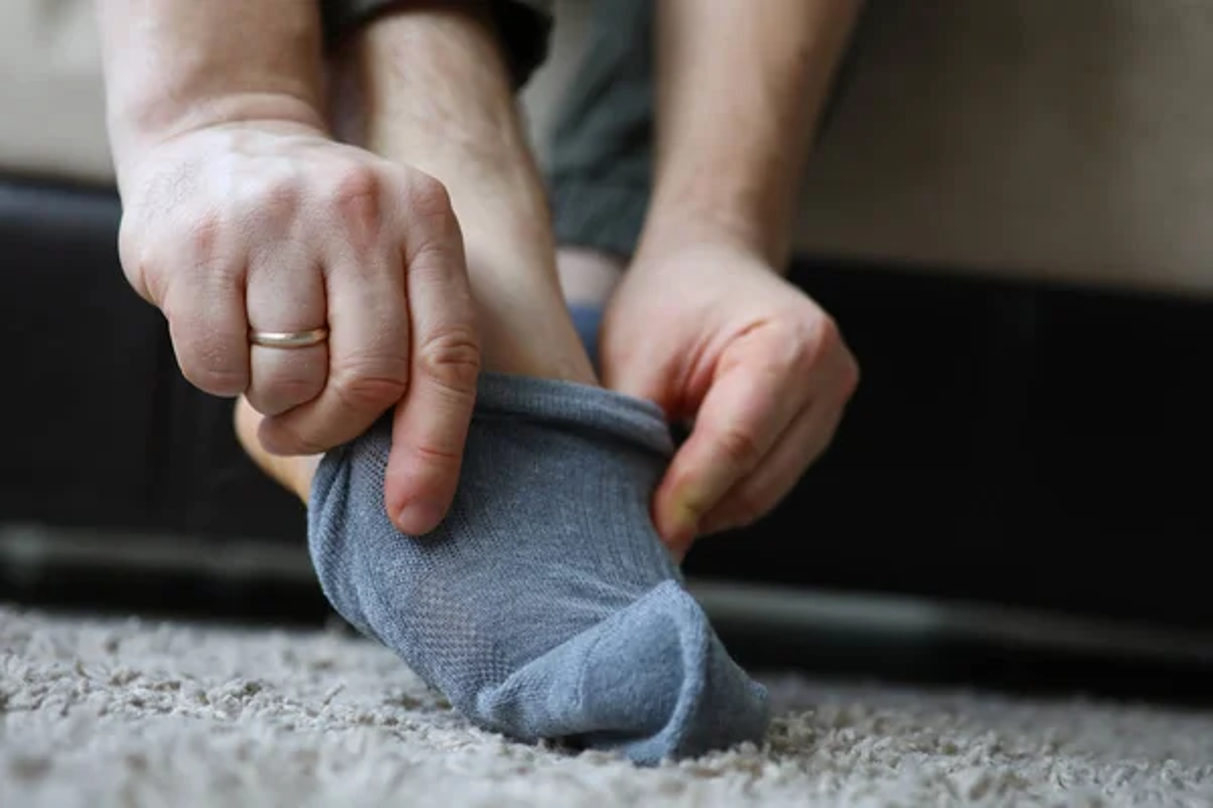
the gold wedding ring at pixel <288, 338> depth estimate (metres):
0.547
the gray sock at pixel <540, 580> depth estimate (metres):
0.551
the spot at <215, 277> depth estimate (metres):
0.545
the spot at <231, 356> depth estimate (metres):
0.550
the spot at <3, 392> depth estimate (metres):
0.809
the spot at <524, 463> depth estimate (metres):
0.578
